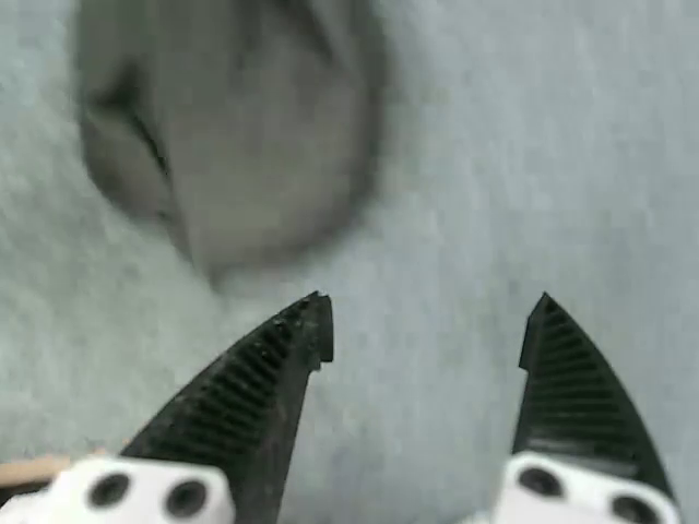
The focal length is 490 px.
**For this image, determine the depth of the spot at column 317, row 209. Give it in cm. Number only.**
24.3

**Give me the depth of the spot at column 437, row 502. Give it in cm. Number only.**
29.7

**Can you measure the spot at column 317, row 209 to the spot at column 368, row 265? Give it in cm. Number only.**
3.9

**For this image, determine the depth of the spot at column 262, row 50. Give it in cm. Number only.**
22.2

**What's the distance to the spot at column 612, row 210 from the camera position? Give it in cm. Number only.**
25.8

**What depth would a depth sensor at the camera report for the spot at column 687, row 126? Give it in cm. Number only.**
25.0

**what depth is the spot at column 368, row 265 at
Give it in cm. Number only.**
25.3

